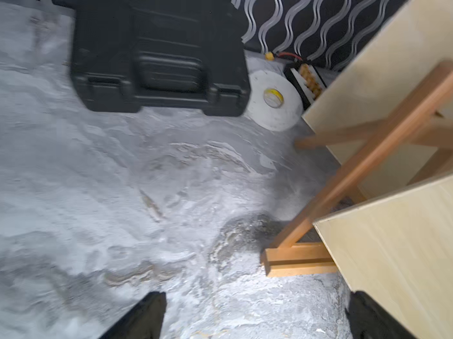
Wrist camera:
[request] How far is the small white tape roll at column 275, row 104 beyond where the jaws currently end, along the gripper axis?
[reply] 368 mm.
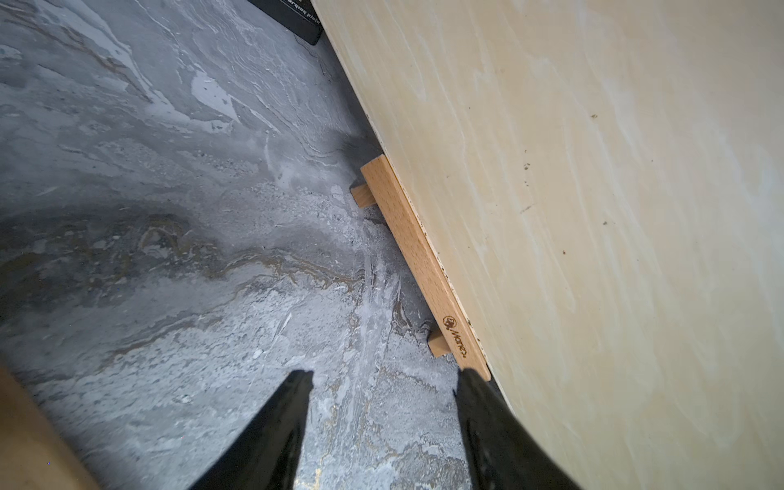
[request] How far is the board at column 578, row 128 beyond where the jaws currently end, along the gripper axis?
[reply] 103 mm.
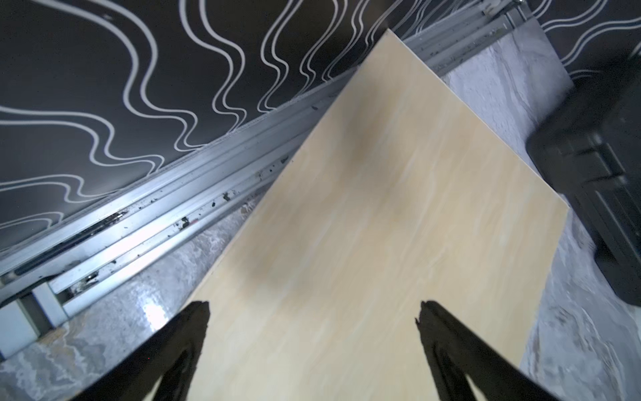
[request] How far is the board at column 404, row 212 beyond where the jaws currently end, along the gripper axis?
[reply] 129 mm.
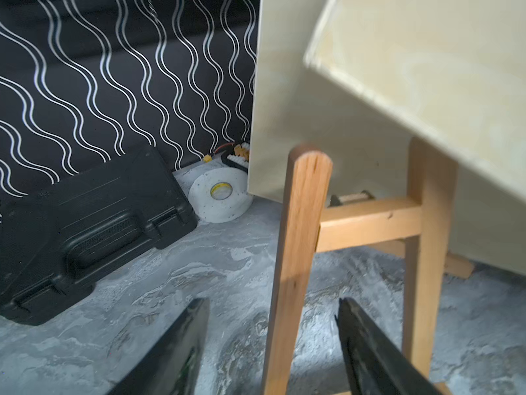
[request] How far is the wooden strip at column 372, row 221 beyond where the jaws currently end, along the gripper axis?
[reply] 25 mm.
